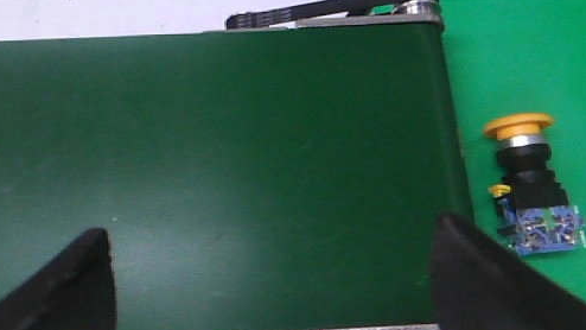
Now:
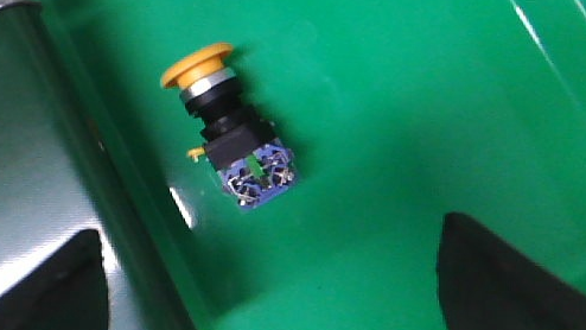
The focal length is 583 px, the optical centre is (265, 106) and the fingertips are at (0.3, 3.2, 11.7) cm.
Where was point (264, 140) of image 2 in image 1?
[561, 202]
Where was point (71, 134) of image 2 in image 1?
[444, 134]
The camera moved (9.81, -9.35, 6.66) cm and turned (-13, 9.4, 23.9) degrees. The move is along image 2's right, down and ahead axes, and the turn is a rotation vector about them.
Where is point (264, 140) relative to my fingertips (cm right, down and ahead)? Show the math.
In image 1: (561, 202)
Lens distortion: small
Without the rotation = (561, 202) rotated by (13, -9.4, -23.9) degrees = (439, -31)
Shift in x = 439 - 264 = 175 px
Pixels from centre = 439 - 265 = 174 px
Depth = (focal length * move right - pixels from centre * move ahead) / shift = (583 * 9.81 - 174 * 6.66) / 175 = (5719.23 - 1158.84) / 175 = 4560.39 / 175 = 26.1 cm
Right of the camera = (x - centre x) * depth / focal length = (264 - 265) * 26.1 / 583 = 0.0 cm
Down from the camera = (y - centre y) * depth / focal length = (140 - 106) * 26.1 / 583 = 1.5 cm
From the fingertips = (right, down, depth) - fingertips = (0.0, 1.5, 26.1) - (0.3, 3.2, 11.7) = (-0.3, -1.7, 14.4) cm
Would the fingertips close on that exact spot? no
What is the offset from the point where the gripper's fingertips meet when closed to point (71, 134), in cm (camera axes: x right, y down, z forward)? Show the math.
In image 1: (444, 134)
Lens distortion: small
Without the rotation = (444, 134) rotated by (13, -9.4, -23.9) degrees = (318, -50)
Shift in x = 318 - 71 = 247 px
Pixels from centre = 318 - 265 = 53 px
Depth = (focal length * move right - pixels from centre * move ahead) / shift = (583 * 9.81 - 53 * 6.66) / 247 = (5719.23 - 352.98) / 247 = 5366.25 / 247 = 21.7 cm
Right of the camera = (x - centre x) * depth / focal length = (71 - 265) * 21.7 / 583 = -7.2 cm
Down from the camera = (y - centre y) * depth / focal length = (134 - 106) * 21.7 / 583 = 1.0 cm
From the fingertips = (right, down, depth) - fingertips = (-7.2, 1.0, 21.7) - (0.3, 3.2, 11.7) = (-7.5, -2.2, 10.0) cm
Would the fingertips close on that exact spot? no
